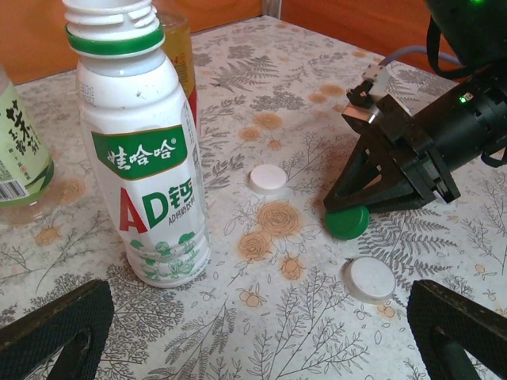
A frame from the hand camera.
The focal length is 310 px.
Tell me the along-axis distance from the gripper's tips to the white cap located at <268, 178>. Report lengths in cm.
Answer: ~22.9 cm
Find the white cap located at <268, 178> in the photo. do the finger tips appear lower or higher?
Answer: Lower
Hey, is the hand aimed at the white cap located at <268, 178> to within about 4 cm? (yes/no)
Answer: No
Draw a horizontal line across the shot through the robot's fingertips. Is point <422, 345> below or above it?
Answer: Below
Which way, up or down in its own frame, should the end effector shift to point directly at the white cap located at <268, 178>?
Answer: Down
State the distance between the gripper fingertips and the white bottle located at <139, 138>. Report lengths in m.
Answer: ~0.096 m
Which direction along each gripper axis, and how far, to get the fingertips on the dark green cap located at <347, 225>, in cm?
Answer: 8.1 cm to the right / 8.1 cm down / 16.5 cm forward
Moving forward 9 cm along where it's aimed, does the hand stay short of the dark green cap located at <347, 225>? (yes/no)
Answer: Yes
